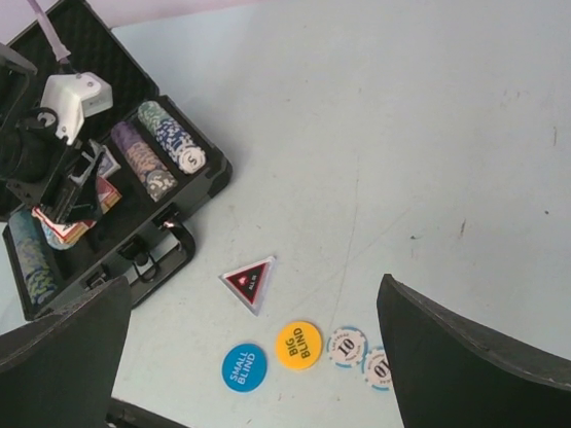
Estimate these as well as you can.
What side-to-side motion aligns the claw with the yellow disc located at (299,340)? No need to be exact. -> right: 47 millimeters
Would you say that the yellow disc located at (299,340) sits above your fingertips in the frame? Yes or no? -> no
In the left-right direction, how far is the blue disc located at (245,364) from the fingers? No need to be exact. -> left: 10 millimeters
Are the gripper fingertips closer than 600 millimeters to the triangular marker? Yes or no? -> yes
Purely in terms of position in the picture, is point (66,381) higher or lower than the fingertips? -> lower
